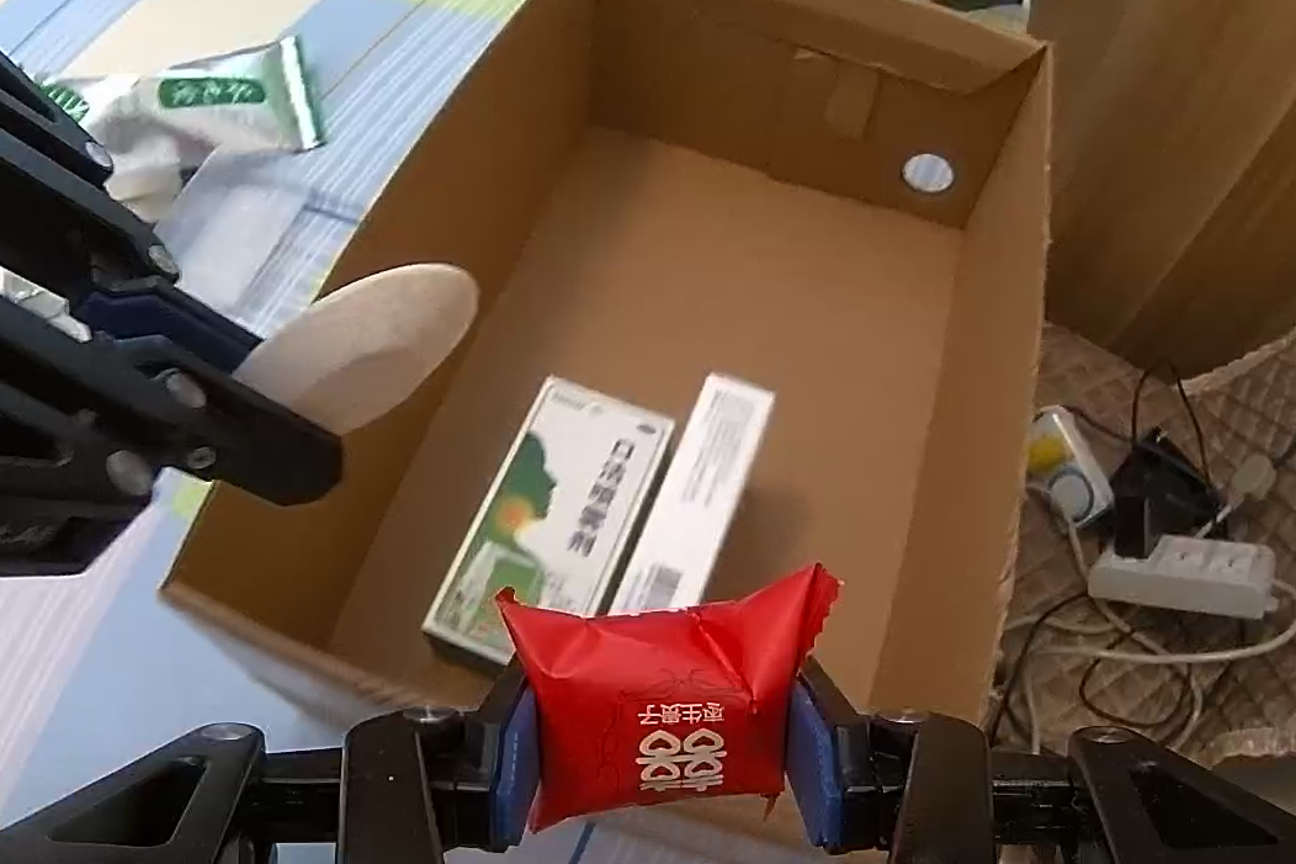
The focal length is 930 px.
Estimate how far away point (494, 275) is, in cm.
40.4
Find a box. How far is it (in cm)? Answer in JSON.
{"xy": [790, 293], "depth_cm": 43.2}
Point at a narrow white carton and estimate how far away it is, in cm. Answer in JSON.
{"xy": [697, 491], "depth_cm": 30.4}
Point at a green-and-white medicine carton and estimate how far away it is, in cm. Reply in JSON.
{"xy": [543, 515], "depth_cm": 33.9}
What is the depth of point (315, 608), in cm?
31.9
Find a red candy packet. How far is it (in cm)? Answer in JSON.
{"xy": [667, 713], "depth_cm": 12.5}
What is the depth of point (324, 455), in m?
0.169
